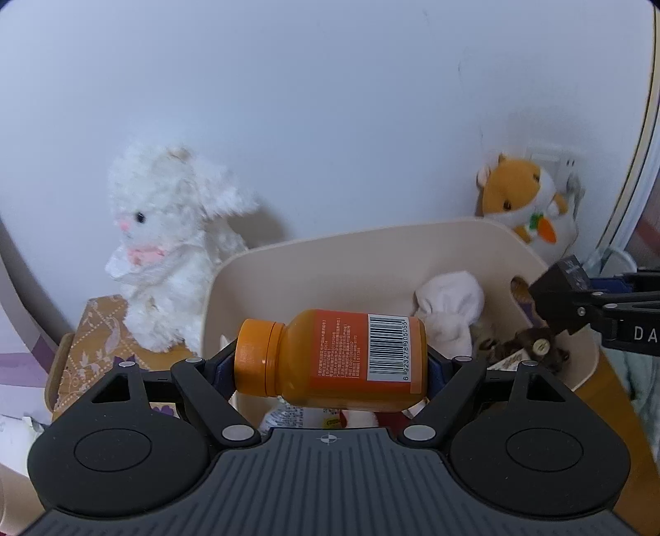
1. What's the length of the vector from the beige bin at pixel 374,270 to the white plush lamb at pixel 173,200 (centimetres)?
20.3 centimeters.
2. Would you say the orange bottle at pixel 338,360 is wider than 8.2 centimeters?
No.
3. What distance is the beige bin at pixel 374,270 from the camera at (centimetres)?
31.1 centimeters.
